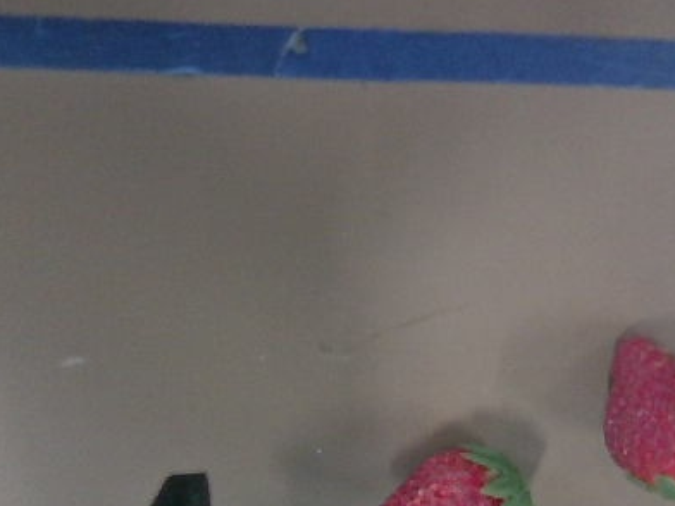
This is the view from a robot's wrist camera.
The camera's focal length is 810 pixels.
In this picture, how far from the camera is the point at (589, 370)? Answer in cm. 19.2cm from the camera.
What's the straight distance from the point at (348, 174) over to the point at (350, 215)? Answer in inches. I get 0.4in.
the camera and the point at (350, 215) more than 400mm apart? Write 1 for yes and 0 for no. 0
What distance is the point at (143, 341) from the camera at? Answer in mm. About 185mm from the camera.
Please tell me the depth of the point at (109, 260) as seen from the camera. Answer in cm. Close to 17.5cm.
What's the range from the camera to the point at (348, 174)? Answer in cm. That's 16.6cm.
